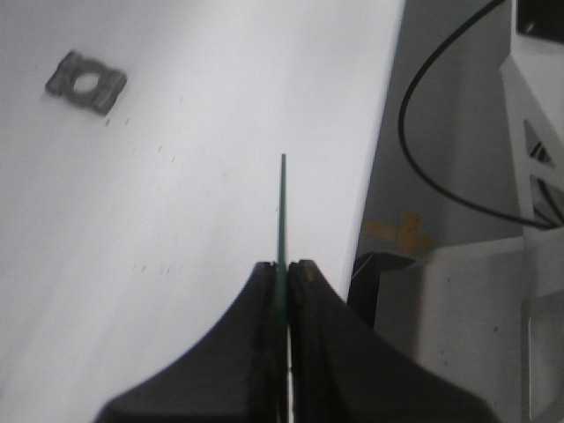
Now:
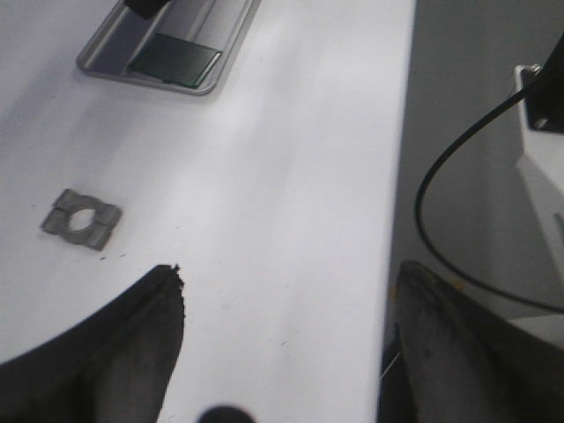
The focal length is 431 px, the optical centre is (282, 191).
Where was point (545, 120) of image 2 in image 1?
[533, 24]
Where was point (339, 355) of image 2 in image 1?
[329, 216]
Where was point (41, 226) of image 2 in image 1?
[46, 86]
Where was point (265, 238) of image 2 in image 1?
[265, 115]
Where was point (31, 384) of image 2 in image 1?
on the gripper
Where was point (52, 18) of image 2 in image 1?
out of view
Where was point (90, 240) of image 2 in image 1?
[95, 102]
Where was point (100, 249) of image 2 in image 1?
[104, 113]
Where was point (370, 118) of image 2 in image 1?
[369, 12]
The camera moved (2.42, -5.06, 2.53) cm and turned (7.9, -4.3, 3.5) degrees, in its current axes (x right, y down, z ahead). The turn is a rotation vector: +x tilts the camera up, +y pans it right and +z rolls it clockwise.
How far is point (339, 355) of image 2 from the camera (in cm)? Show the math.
In image 1: (329, 216)
Lens distortion: small
Without the rotation = (329, 216) rotated by (-7.9, 4.3, -3.5) degrees = (367, 273)
Disparity in y = 273 − 355 = -82 px
Pixels from centre = 273 − 191 = 82 px
Depth = (focal length × move down − pixels from centre × move ahead) / disparity = (431 × (-5.06) − 82 × 2.53) / (-82) = (-2180.86 − 207.46) / (-82) = -2388.32 / (-82) = 29.1 cm
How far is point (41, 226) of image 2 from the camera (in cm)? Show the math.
In image 1: (46, 86)
Lens distortion: small
Without the rotation = (46, 86) rotated by (-7.9, 4.3, -3.5) degrees = (87, 163)
Disparity in y = 163 − 226 = -63 px
Pixels from centre = 163 − 191 = -28 px
Depth = (focal length × move down − pixels from centre × move ahead) / disparity = (431 × (-5.06) − (-28) × 2.53) / (-63) = (-2180.86 − (-70.84)) / (-63) = -2110.02 / (-63) = 33.5 cm
